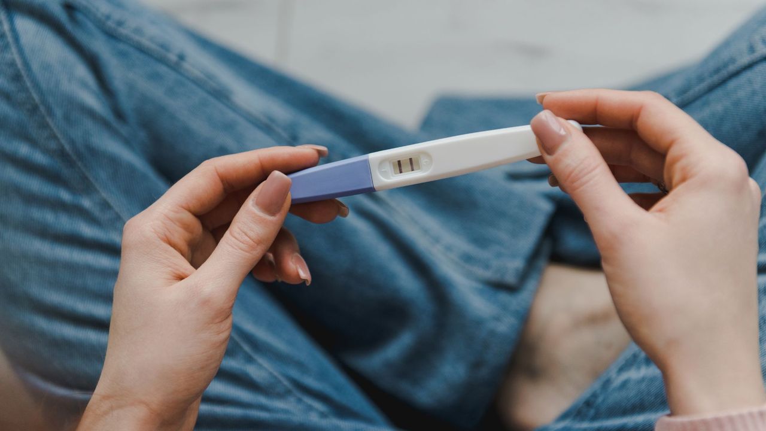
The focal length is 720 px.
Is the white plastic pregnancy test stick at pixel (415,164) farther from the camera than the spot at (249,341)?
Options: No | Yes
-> No
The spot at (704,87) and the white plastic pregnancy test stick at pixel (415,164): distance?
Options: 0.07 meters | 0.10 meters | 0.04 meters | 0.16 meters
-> 0.16 meters
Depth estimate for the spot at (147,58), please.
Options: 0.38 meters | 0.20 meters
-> 0.38 meters
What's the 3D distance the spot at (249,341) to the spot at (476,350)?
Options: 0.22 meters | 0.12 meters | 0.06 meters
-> 0.12 meters
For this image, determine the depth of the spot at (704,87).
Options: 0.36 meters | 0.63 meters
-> 0.36 meters
